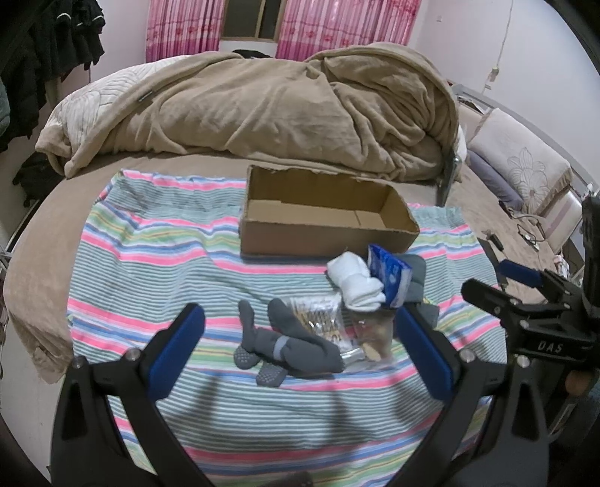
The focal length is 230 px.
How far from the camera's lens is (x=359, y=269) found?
272mm

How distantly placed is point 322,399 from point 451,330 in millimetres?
214

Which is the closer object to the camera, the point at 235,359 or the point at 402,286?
the point at 235,359

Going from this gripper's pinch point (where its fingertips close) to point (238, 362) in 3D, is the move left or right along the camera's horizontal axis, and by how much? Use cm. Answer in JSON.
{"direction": "left", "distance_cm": 5.5}

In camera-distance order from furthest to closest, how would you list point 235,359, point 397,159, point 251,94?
1. point 397,159
2. point 251,94
3. point 235,359

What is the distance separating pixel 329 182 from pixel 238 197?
153 mm

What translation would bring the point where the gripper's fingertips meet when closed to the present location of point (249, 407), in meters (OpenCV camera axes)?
(-0.040, 0.104, 0.023)

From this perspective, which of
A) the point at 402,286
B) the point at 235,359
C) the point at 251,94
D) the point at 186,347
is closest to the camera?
the point at 186,347

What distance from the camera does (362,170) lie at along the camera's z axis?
589mm

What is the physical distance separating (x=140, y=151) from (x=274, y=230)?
49.1 cm

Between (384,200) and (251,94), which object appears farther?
(251,94)

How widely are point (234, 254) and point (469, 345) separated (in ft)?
1.17

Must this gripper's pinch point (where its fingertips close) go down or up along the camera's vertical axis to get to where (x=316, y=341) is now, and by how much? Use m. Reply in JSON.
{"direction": "down", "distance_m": 0.060}

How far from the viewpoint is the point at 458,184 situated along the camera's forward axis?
2.585 feet

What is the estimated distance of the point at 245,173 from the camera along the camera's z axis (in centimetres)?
48.4

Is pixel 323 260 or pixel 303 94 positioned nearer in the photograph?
pixel 323 260

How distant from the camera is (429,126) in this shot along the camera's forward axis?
55.8 cm

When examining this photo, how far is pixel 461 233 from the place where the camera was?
463mm

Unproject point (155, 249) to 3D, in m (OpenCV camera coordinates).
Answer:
(-0.204, 0.011, 0.284)

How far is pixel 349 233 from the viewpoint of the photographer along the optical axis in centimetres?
28.6

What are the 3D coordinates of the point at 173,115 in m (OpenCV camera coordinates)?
(-0.288, -0.290, 0.413)

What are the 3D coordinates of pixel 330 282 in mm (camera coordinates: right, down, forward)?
(42, 53, 296)

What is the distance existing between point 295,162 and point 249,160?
4.35 inches

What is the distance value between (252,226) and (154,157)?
0.41 m

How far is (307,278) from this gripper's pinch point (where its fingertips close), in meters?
0.17

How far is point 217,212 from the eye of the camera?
36.2 cm

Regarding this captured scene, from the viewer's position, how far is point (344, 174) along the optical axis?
1.187ft
